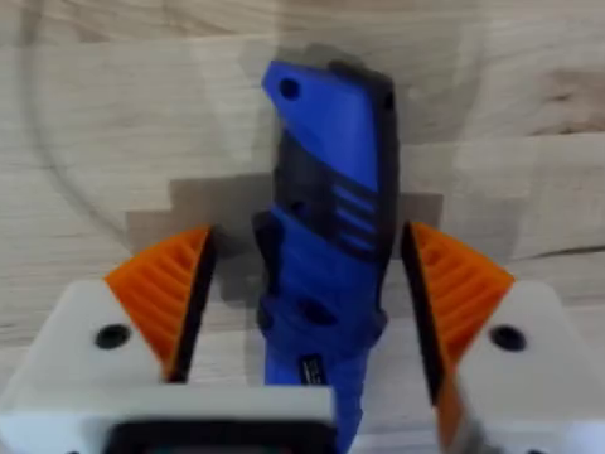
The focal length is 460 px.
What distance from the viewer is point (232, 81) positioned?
17.2 cm

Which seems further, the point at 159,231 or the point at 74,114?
the point at 159,231

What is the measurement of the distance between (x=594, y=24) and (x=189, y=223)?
0.18 m

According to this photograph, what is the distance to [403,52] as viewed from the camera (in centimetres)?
17.1

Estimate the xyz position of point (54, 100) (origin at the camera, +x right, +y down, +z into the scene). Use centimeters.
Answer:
(-9.3, -4.8, 17.1)

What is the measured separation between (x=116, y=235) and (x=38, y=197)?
0.112 feet

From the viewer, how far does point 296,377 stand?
207mm

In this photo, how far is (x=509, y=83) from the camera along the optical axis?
180mm

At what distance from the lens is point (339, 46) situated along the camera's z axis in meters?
0.17

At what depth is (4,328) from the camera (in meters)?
0.22

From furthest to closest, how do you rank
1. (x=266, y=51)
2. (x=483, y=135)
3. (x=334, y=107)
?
(x=483, y=135), (x=266, y=51), (x=334, y=107)

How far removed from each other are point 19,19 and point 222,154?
0.08 m

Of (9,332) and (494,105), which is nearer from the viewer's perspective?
(494,105)

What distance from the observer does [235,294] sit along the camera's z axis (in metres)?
0.22

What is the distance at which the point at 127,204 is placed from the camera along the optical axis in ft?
0.63

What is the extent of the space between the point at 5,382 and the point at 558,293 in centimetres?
28.4

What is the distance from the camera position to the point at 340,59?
0.17m

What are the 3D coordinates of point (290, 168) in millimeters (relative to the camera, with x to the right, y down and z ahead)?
(-4, -20, 159)

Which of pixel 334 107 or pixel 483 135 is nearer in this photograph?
pixel 334 107

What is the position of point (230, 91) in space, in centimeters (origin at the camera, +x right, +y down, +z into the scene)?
(-2.7, -5.1, 17.4)

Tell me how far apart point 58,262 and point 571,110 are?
8.93 inches

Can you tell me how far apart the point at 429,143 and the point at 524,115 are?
0.04 metres

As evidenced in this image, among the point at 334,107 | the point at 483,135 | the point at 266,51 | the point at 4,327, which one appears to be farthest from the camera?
the point at 4,327
